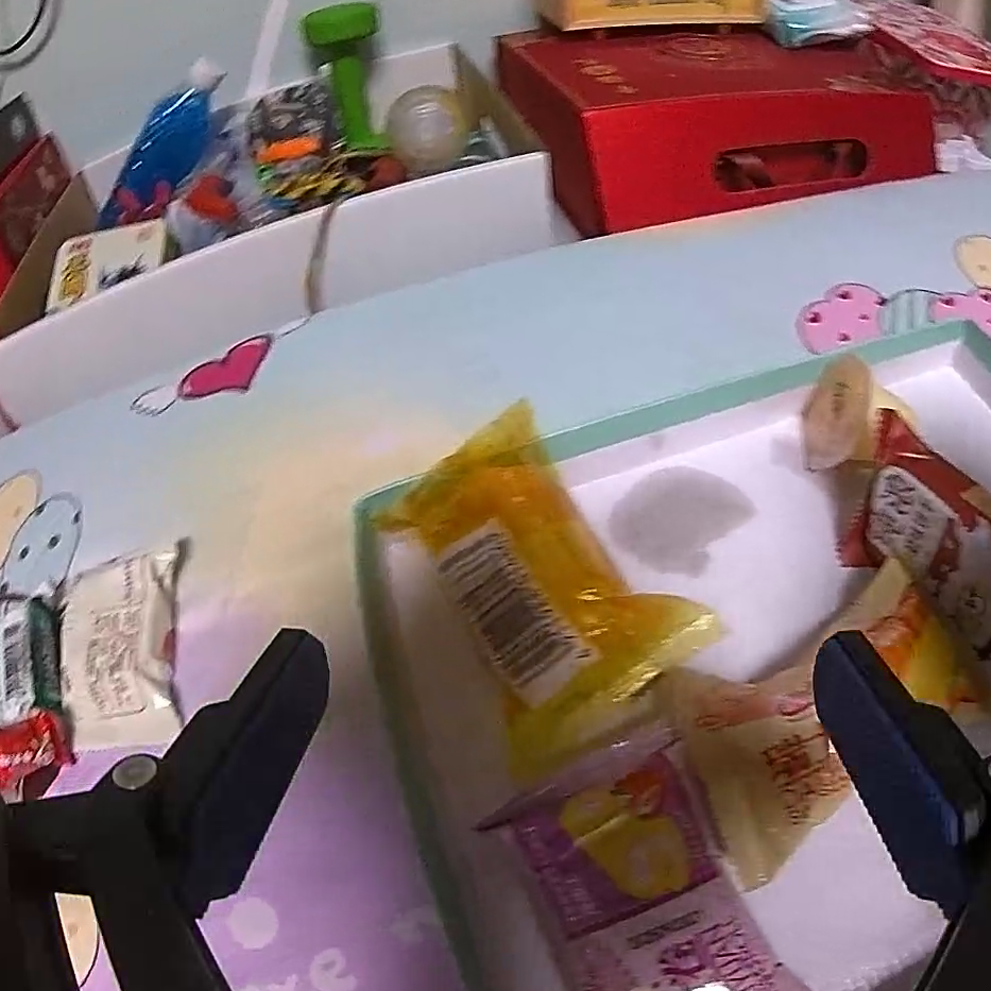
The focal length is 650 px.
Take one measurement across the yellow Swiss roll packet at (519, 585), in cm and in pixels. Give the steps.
Physical size ≈ 9.6 cm
Endpoints: (424, 474), (625, 708)
Size in the image = sqrt((625 - 424)^2 + (708 - 474)^2) = 308 px
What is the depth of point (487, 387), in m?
0.298
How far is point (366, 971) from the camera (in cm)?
15.0
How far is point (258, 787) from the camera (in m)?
0.078
